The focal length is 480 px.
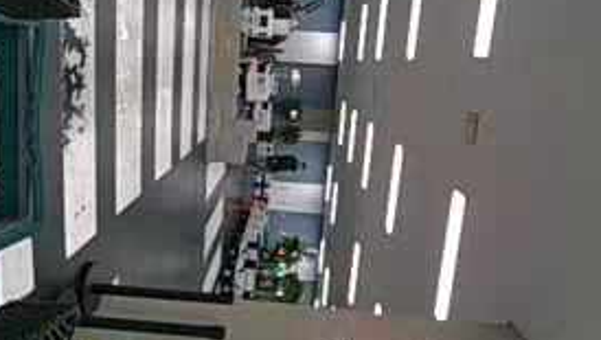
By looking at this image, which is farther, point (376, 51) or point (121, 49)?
point (376, 51)

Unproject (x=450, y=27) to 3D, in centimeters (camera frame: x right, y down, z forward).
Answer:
(151.9, -146.0, 496.0)

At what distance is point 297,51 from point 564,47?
9786 mm

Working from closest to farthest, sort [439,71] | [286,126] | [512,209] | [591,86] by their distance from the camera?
[591,86] → [512,209] → [439,71] → [286,126]

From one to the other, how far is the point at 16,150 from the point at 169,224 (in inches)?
178.33

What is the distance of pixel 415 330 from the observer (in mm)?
3081

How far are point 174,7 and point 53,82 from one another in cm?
235.7

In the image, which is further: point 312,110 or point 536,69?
point 312,110

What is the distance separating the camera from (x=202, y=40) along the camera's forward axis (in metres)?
5.72

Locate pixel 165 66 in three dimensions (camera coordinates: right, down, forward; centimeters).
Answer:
(-121.0, -92.4, 415.0)

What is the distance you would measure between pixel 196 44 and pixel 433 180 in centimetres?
301.7

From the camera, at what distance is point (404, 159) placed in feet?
20.95

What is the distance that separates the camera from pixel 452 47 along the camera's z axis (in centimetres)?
486.1

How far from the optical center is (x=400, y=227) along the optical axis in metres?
6.35

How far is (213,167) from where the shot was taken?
7.37 metres

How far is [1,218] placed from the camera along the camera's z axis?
1.385ft

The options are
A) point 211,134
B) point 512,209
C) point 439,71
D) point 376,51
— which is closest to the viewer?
point 512,209

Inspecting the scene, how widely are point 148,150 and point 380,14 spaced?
245.70 inches

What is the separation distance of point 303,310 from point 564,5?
97.55 inches

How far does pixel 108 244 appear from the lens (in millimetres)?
3084

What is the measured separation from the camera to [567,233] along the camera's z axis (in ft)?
9.01

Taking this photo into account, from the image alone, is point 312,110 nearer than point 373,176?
No

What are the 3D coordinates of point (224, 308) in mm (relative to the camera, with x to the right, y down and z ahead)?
(-510, 922, 3158)
